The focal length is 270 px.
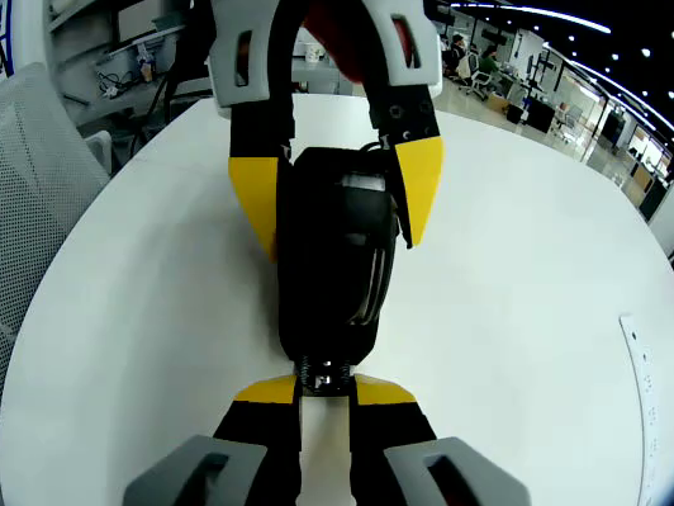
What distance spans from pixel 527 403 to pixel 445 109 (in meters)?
3.685

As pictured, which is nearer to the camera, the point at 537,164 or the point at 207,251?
the point at 207,251

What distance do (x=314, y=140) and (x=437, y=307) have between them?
0.757 ft

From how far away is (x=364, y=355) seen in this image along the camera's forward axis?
0.112 m

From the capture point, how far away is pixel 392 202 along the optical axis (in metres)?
0.096

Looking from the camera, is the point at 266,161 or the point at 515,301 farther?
the point at 515,301

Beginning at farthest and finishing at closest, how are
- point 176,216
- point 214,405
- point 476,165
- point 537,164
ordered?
point 537,164
point 476,165
point 176,216
point 214,405

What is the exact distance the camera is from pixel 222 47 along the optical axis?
0.080 meters

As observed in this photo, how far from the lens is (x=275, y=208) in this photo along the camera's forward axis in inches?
4.16

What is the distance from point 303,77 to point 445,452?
0.987 m

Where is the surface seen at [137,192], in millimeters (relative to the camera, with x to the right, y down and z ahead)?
(-199, -61, 211)

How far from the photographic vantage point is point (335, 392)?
0.366 ft

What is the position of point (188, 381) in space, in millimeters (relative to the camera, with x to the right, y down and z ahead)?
(-78, 69, 115)

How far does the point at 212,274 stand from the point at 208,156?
0.541ft

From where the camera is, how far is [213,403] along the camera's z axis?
4.34 inches

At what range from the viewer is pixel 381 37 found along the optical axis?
0.080 metres

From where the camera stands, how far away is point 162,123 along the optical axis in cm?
95.2

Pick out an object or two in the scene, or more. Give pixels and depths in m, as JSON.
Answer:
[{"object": "case", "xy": [335, 269], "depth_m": 0.095}]
